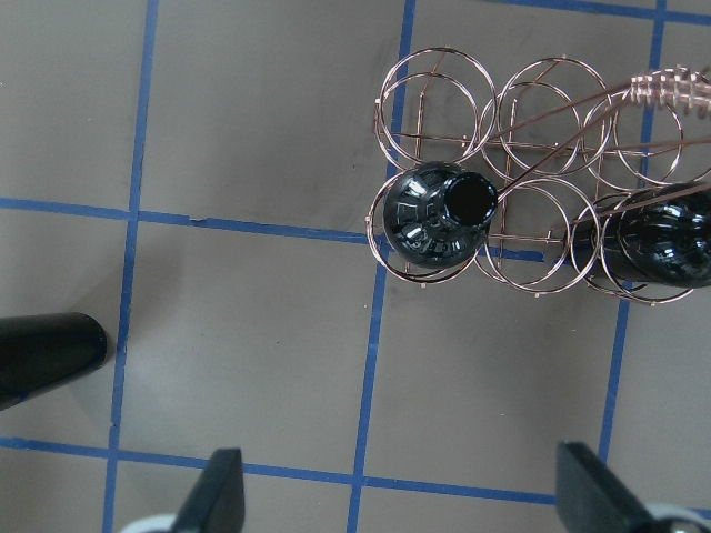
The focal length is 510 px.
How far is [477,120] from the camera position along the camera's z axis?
433mm

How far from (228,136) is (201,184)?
0.175 feet

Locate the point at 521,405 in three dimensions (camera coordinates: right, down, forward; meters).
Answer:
(0.156, 0.140, 0.503)

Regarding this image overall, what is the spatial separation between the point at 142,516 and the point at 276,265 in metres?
0.288

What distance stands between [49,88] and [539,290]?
1.665 ft

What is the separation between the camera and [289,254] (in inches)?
19.58

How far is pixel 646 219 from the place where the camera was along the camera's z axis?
13.60 inches

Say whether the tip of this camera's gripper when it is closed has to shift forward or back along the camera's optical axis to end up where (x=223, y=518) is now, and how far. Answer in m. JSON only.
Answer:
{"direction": "back", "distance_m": 0.036}

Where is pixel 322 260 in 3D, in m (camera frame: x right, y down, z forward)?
(-0.038, -0.003, 0.497)

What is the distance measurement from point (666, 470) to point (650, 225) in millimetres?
303

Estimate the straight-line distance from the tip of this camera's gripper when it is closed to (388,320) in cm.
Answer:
34.1

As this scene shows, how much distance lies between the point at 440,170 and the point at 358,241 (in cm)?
18.3

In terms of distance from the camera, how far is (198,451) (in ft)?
1.672

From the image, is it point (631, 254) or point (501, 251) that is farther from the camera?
point (501, 251)

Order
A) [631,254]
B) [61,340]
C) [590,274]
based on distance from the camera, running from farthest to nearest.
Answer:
[590,274] → [61,340] → [631,254]

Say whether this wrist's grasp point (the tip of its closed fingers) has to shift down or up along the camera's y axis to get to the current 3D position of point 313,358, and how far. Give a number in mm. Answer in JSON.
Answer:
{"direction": "down", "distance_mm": 33}

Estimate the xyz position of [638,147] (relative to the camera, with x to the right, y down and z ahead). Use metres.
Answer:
(0.261, -0.110, 0.484)

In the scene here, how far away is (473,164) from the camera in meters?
0.492

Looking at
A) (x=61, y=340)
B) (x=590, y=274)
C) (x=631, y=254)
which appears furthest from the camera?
(x=590, y=274)

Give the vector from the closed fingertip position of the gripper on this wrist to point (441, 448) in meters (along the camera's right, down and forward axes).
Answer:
(0.067, 0.123, 0.347)

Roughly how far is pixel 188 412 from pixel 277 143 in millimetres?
278

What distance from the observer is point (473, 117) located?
48.9 centimetres

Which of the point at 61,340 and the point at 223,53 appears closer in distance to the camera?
the point at 61,340

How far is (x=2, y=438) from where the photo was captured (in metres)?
0.510

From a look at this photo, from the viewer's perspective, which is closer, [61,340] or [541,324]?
[61,340]

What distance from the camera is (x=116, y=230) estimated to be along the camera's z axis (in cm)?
49.8

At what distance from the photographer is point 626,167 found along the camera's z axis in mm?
490
